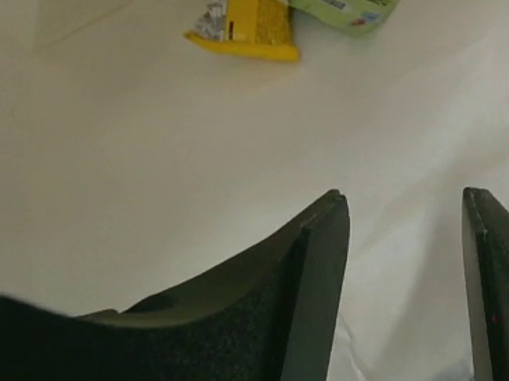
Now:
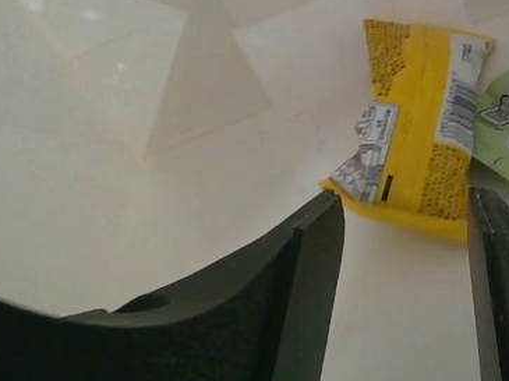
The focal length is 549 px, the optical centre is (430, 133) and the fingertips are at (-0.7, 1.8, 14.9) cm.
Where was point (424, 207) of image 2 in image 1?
[258, 39]
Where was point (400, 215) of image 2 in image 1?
[242, 47]
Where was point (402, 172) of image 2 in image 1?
[239, 19]
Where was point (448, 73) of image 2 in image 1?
out of view
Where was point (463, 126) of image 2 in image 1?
out of view
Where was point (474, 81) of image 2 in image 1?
out of view
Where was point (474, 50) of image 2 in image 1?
out of view
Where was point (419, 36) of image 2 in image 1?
out of view
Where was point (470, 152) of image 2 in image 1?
[287, 2]
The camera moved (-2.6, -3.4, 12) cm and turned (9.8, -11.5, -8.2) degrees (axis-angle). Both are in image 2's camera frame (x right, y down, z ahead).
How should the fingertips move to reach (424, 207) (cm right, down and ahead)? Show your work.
In image 1: (258, 39)
Lens distortion: small
Without the rotation = (258, 39) rotated by (-9.8, 11.5, 8.2) degrees = (383, 121)
Parallax in y = 121 - 207 = -86 px
Pixels from centre = 121 - 133 = -12 px
Depth = (focal length × move down - pixels from centre × move ahead) / parallax = (549 × (-3.4) - (-12) × 12) / (-86) = (-1866.6 - (-144)) / (-86) = -1722.6 / (-86) = 20.0 cm
Right of the camera = (x - centre x) × depth / focal length = (424 - 430) × 20.0 / 549 = -0.2 cm
Down from the camera = (y - centre y) × depth / focal length = (207 - 133) × 20.0 / 549 = 2.7 cm
From the fingertips = (right, down, depth) - fingertips = (-0.2, 2.7, 20.0) - (-0.7, 1.8, 14.9) = (0.5, 0.9, 5.1) cm
Between the fingers? no
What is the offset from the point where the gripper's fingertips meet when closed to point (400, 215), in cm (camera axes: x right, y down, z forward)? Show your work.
In image 1: (242, 47)
Lens distortion: small
Without the rotation = (242, 47) rotated by (-9.8, 11.5, 8.2) degrees = (367, 127)
Parallax in y = 127 - 215 = -88 px
Pixels from centre = 127 - 133 = -6 px
Depth = (focal length × move down - pixels from centre × move ahead) / parallax = (549 × (-3.4) - (-6) × 12) / (-88) = (-1866.6 - (-72)) / (-88) = -1794.6 / (-88) = 20.4 cm
Right of the camera = (x - centre x) × depth / focal length = (400 - 430) × 20.4 / 549 = -1.1 cm
Down from the camera = (y - centre y) × depth / focal length = (215 - 133) × 20.4 / 549 = 3.0 cm
From the fingertips = (right, down, depth) - fingertips = (-1.1, 3.0, 20.4) - (-0.7, 1.8, 14.9) = (-0.4, 1.2, 5.5) cm
Between the fingers? no
